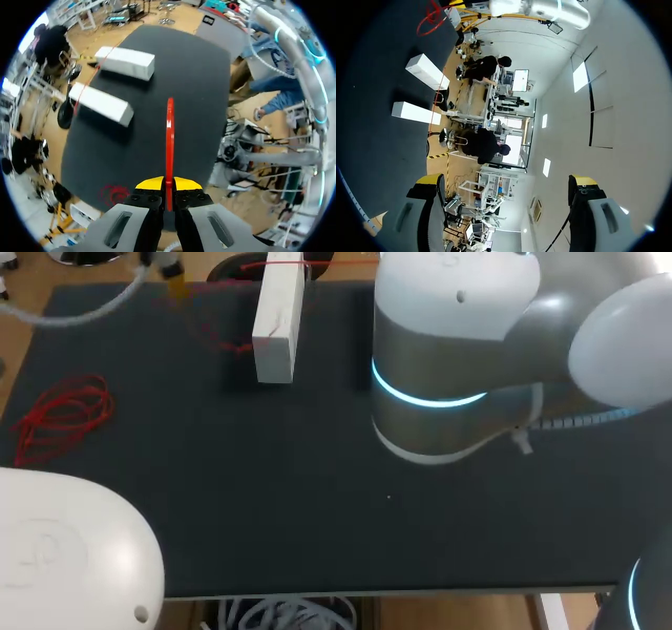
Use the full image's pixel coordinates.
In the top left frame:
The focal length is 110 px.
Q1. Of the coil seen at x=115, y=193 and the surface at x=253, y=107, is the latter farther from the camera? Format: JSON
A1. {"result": true}

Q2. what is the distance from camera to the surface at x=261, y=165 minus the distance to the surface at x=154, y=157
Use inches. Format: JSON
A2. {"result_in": 35.6}

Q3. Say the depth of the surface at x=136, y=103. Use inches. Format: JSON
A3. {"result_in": 17.1}

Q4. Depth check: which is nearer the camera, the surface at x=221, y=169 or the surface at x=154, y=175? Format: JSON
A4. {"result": "surface at x=154, y=175"}

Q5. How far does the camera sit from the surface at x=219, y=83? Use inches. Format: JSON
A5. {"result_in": 20.3}

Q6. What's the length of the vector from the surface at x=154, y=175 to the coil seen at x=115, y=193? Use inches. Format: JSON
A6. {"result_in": 7.4}

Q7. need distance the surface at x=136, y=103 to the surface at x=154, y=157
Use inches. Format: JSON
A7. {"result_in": 8.9}

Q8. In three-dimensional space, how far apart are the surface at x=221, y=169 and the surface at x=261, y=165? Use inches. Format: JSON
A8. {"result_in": 38.0}

